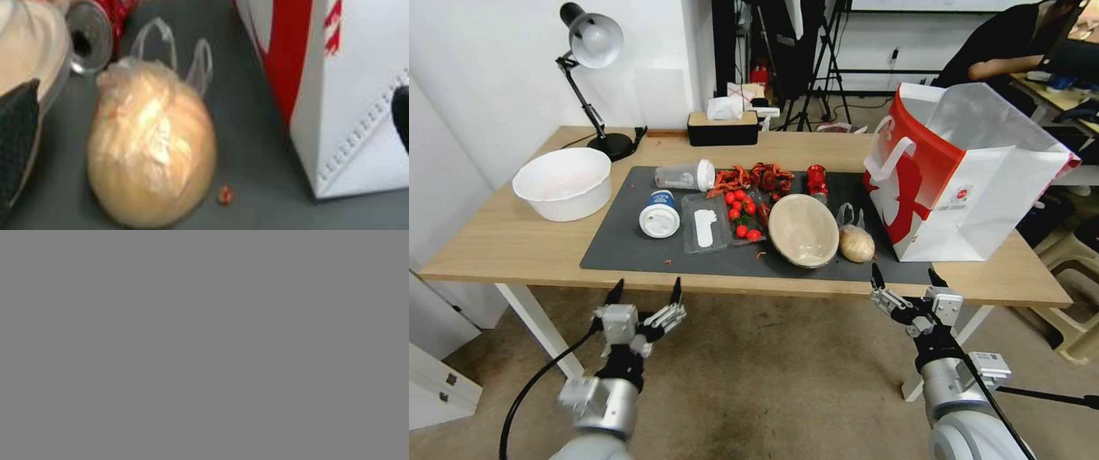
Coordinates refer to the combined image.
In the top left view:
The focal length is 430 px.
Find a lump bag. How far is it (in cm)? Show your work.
Pixel: (153, 144)
Edge pixels: (91, 124), (213, 124)
Size in the image = 213 - 91 = 122 px
True size ≈ 7.0 cm
Depth = focal length · true size / size in the image = 430 · 7.0 / 122 = 24.7 cm
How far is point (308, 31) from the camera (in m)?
0.221
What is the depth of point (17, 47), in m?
0.264
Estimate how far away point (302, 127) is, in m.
0.242
